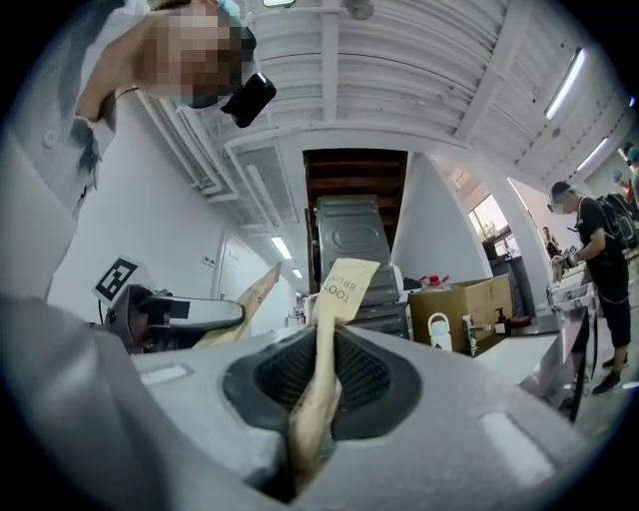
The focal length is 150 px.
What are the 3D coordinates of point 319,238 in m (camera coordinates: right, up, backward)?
(-0.022, 0.093, -1.017)

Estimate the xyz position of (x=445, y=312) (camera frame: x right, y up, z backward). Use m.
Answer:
(0.725, -0.363, -0.713)

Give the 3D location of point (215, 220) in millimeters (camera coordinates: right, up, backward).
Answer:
(-1531, 449, -1851)

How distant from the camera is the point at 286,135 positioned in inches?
47.88

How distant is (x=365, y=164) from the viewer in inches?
64.19

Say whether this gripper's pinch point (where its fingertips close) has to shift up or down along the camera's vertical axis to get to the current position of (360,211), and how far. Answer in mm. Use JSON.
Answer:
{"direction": "up", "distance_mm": 360}

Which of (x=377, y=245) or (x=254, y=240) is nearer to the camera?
(x=377, y=245)

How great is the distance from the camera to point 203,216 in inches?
63.46

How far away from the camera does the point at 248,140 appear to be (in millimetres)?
1134

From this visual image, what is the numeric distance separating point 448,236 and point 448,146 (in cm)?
114.3

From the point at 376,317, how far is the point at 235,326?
2.822ft

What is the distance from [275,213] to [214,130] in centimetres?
138.7

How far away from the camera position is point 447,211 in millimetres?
1218

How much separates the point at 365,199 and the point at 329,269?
646 millimetres

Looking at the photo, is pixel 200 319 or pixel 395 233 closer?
pixel 200 319

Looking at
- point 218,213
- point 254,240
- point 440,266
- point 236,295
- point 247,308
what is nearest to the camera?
point 247,308

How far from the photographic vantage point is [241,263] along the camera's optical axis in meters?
2.488

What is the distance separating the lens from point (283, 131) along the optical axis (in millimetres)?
1123

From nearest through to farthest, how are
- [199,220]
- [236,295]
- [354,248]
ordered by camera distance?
[354,248] → [199,220] → [236,295]

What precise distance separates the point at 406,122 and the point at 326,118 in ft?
3.099

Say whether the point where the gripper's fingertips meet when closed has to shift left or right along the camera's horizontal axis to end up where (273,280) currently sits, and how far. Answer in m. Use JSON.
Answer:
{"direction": "left", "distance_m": 0.059}

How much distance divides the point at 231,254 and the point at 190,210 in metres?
0.973

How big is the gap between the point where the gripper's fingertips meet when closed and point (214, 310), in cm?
10.4

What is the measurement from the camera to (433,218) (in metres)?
1.437

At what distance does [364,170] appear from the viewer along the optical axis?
1.714m

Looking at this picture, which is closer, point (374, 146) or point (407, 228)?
point (374, 146)

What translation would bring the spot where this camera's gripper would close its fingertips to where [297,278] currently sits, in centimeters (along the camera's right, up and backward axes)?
(-70.6, -69.0, -392.7)
